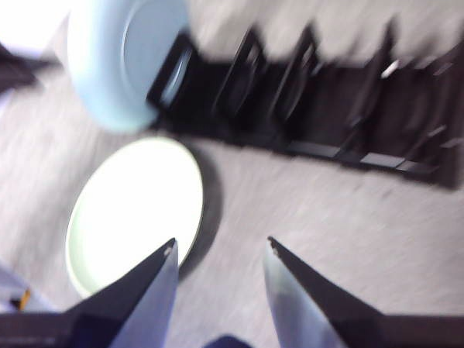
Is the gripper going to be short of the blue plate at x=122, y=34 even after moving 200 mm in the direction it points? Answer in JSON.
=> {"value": true}
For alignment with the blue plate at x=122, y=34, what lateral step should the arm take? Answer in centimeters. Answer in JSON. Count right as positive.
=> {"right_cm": -10}
